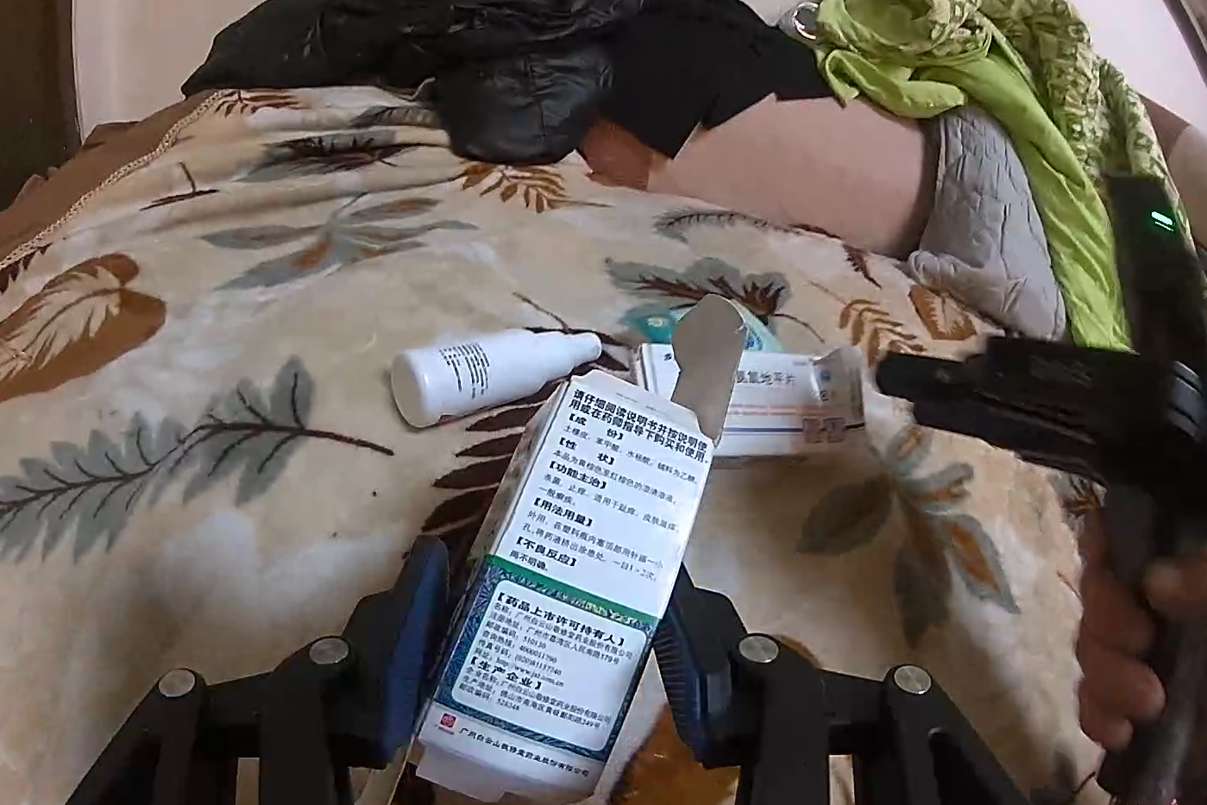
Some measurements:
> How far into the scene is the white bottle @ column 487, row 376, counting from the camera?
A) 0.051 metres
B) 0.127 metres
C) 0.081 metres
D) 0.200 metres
D
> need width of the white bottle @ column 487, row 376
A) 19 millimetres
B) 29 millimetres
B
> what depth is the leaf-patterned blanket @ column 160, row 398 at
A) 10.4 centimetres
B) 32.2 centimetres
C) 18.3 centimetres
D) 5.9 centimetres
C
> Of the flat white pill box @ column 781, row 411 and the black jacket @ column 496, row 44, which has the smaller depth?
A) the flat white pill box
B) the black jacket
A
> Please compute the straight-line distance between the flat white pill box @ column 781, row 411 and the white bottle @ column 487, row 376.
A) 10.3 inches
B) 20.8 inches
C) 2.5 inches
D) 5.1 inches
D
